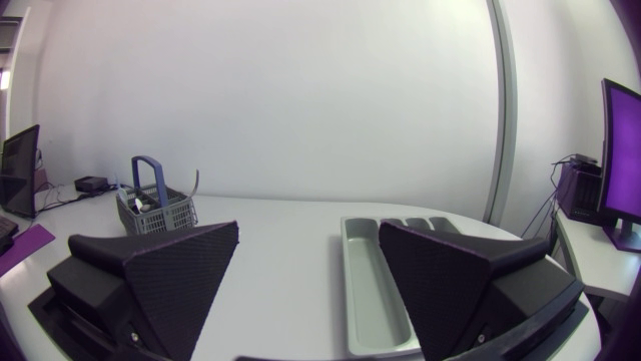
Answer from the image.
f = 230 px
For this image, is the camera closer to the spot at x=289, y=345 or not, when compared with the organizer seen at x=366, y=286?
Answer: yes
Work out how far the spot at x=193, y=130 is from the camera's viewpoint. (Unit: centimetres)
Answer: 79.6 centimetres
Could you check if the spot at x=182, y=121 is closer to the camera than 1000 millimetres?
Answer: yes
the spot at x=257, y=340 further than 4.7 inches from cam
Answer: yes
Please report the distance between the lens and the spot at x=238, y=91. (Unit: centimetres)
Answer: 75.7 centimetres
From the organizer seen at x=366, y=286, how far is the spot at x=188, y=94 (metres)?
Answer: 0.864 metres
